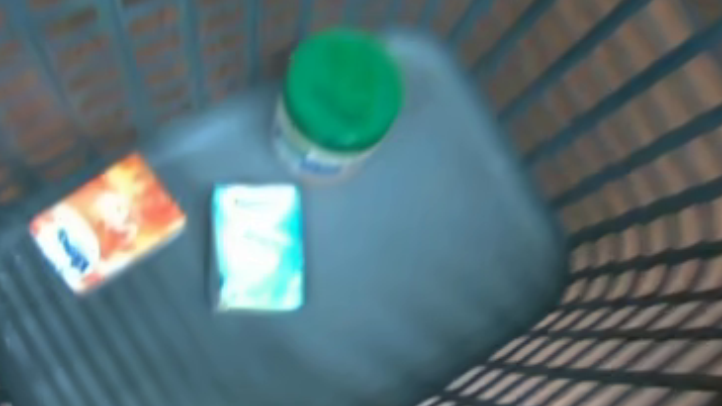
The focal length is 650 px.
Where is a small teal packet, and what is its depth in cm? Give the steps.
Pixel: (260, 252)
Endpoints: (258, 185), (258, 309)
Apparent size = 309 - 185 = 124 px
Physical size ≈ 7.6 cm
Depth = focal length × physical size / apparent size = 650 × 7.6 / 124 = 39.8 cm
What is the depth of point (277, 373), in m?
0.405
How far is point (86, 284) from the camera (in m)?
0.360
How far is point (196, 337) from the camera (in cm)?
39.8
